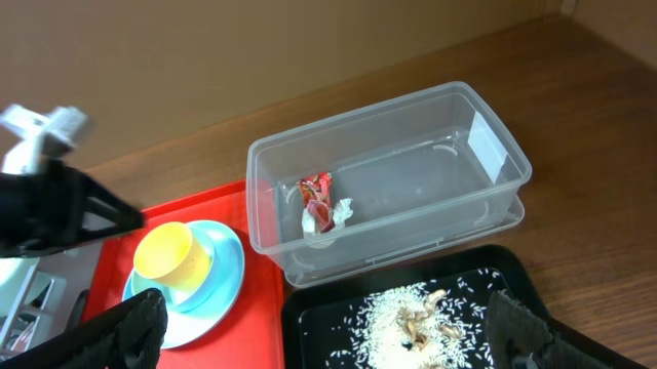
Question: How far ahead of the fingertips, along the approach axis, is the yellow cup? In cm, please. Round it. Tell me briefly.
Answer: About 26 cm, forward only.

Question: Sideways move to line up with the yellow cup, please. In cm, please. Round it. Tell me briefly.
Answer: Something like 19 cm to the left.

